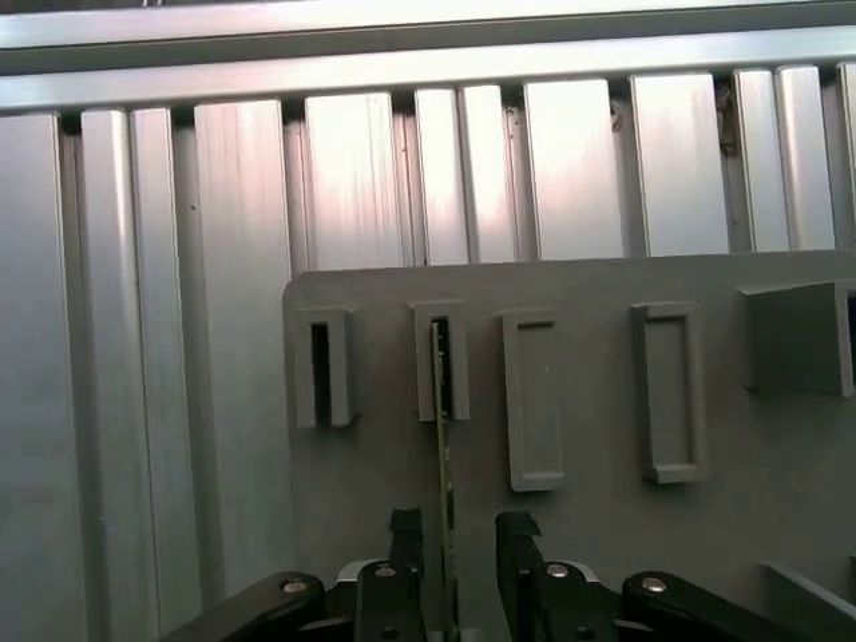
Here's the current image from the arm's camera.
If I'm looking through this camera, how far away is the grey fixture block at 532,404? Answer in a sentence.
Seen from the camera, the grey fixture block at 532,404 lies at a depth of 17.2 cm.

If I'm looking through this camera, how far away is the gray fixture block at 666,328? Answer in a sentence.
Seen from the camera, the gray fixture block at 666,328 lies at a depth of 17.3 cm.

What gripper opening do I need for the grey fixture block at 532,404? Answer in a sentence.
The grey fixture block at 532,404 is approximately 1.8 cm in width.

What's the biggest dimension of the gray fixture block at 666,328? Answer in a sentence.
The true length of the gray fixture block at 666,328, not its pixel size, is 5.8 cm.

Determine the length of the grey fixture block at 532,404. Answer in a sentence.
The span of the grey fixture block at 532,404 along its longest direction is 5.8 cm.

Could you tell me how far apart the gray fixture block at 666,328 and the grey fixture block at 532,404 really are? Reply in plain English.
Straight-line distance, the gray fixture block at 666,328 to the grey fixture block at 532,404: 5.1 cm.

